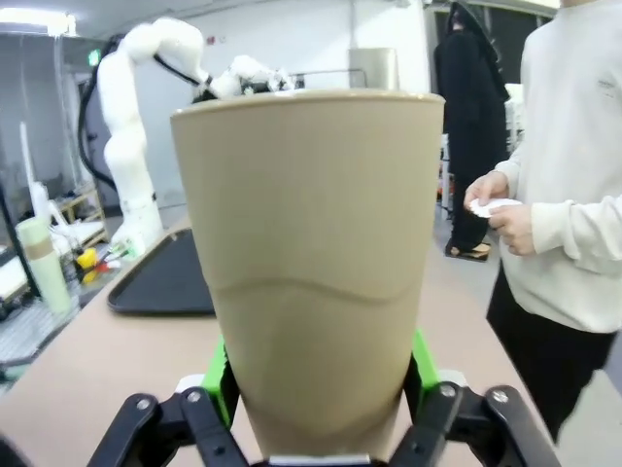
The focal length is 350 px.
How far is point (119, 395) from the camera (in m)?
0.313
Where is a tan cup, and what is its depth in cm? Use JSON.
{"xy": [309, 185], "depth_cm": 6.9}
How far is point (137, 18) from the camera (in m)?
3.343
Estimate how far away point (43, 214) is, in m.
0.920
